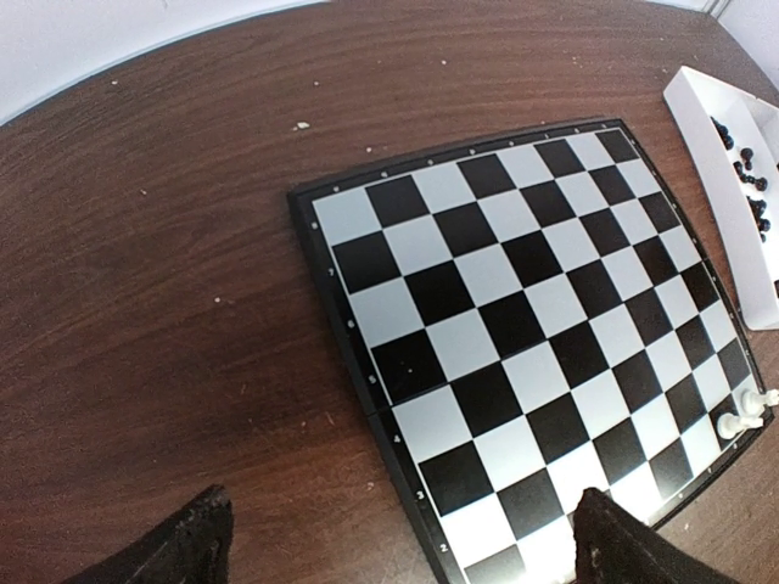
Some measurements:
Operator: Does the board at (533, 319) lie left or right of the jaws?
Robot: Right.
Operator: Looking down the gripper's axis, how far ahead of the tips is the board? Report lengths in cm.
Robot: 14.0 cm.
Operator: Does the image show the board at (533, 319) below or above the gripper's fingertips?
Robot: Above.
